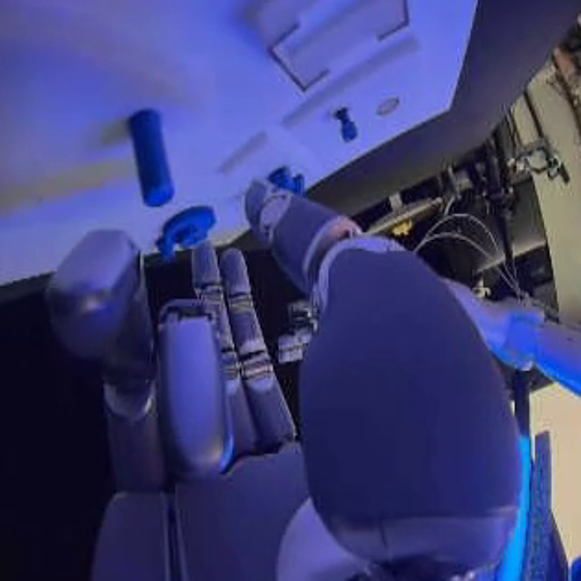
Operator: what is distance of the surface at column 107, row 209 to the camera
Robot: 163 millimetres
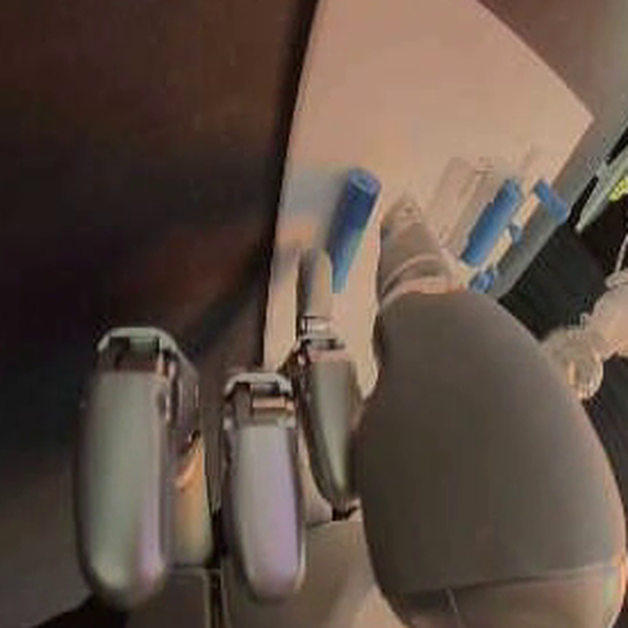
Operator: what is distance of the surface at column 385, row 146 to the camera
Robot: 130 millimetres
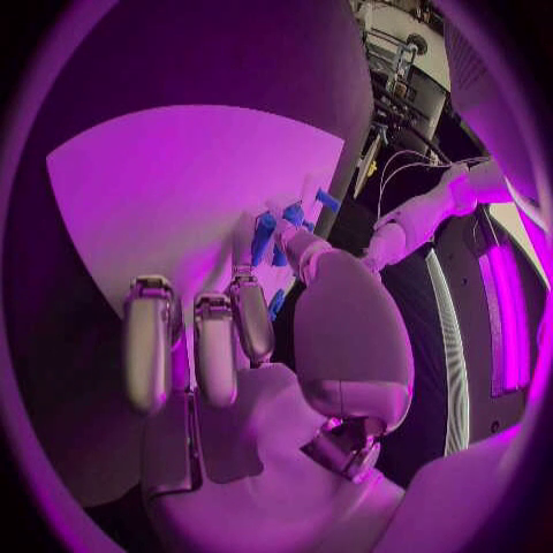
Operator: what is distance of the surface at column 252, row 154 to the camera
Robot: 106 millimetres
